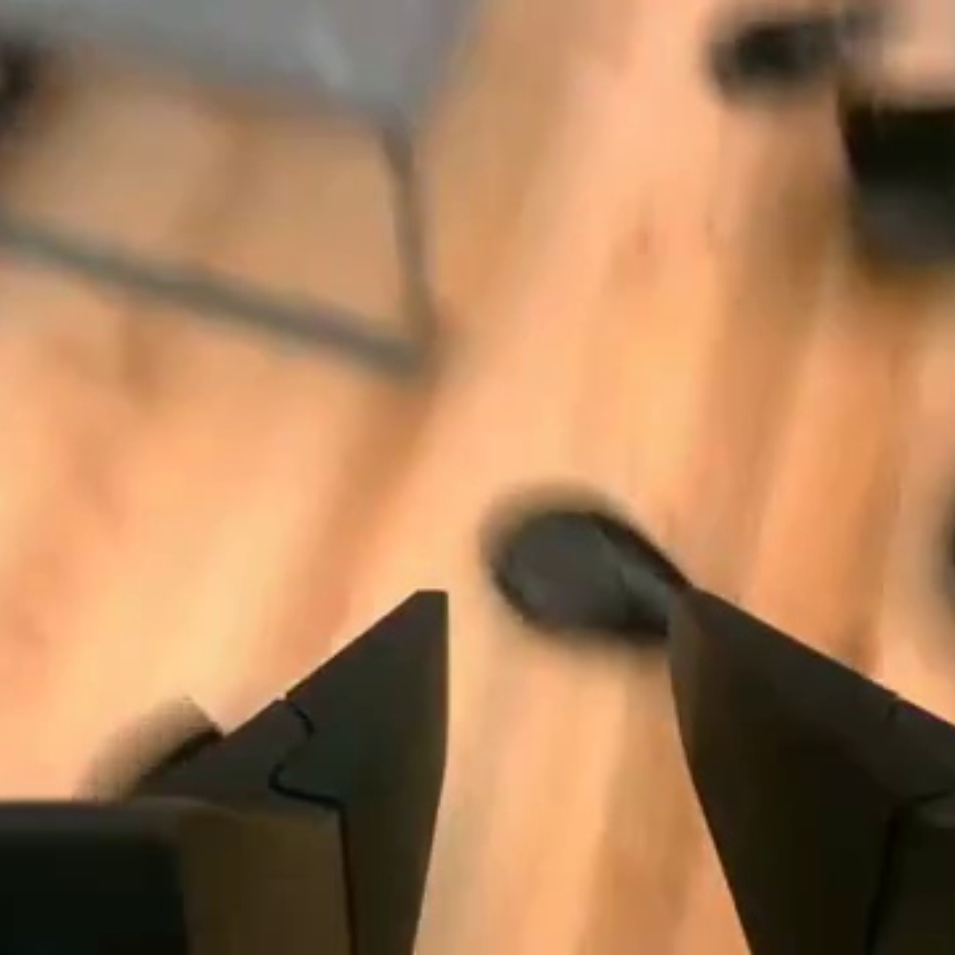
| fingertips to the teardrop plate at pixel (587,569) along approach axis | 17.0 centimetres |
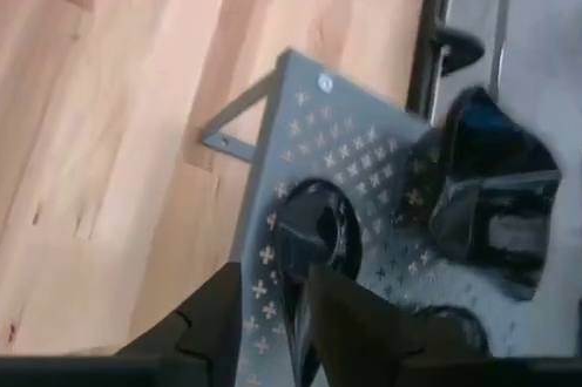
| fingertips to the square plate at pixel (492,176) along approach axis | 8.9 centimetres |
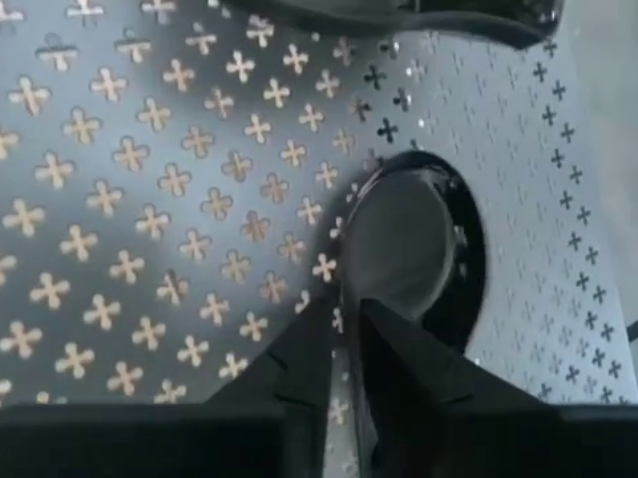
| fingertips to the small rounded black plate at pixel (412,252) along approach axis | 2.6 centimetres |
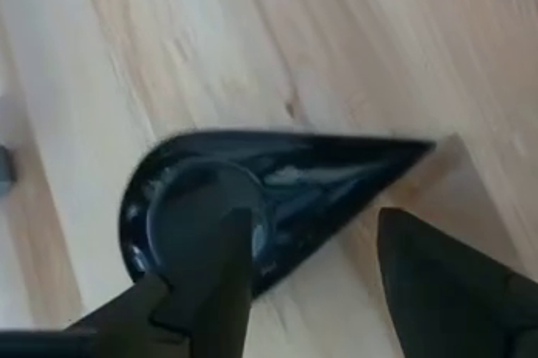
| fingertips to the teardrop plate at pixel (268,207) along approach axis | 1.4 centimetres |
